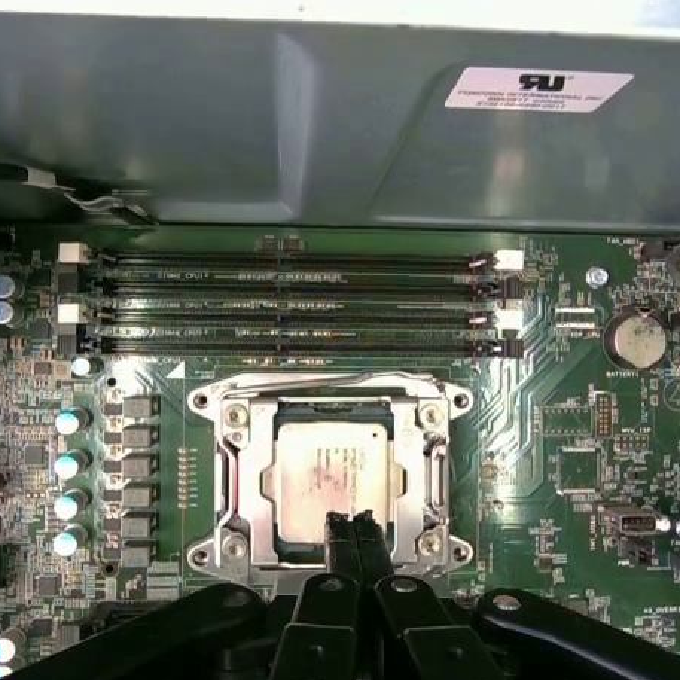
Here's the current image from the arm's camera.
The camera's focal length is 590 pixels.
required jaw opening for the coin battery = 2 centimeters
lens-to-cpu distance = 21 centimeters
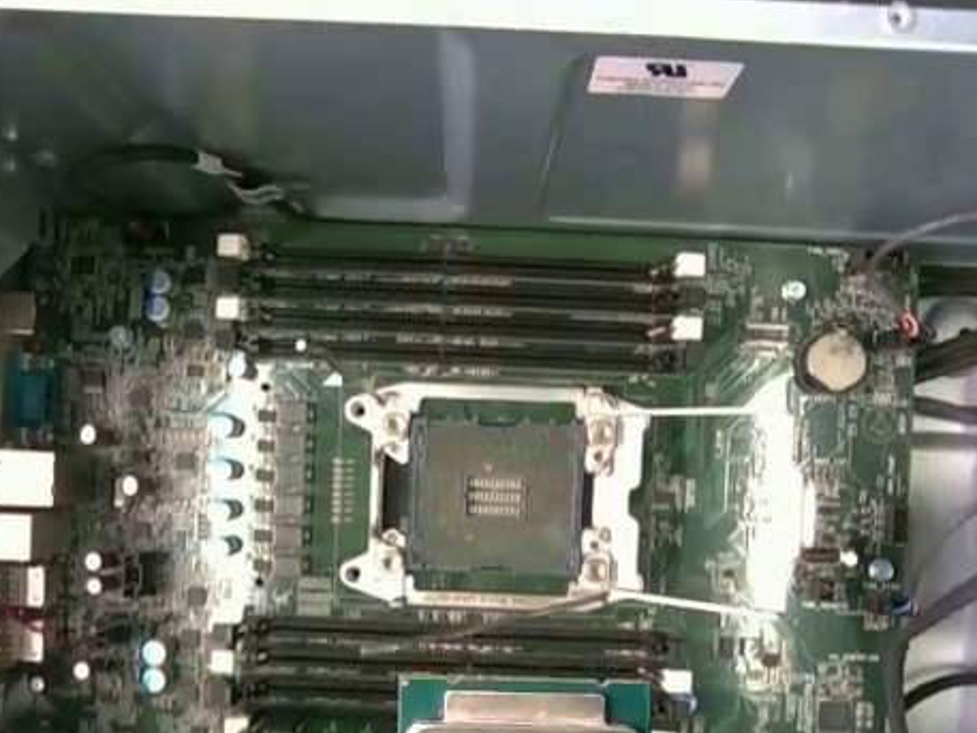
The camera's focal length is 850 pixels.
required jaw opening for the open socket = 9 centimeters
lens-to-green motherboard distance = 29 centimeters
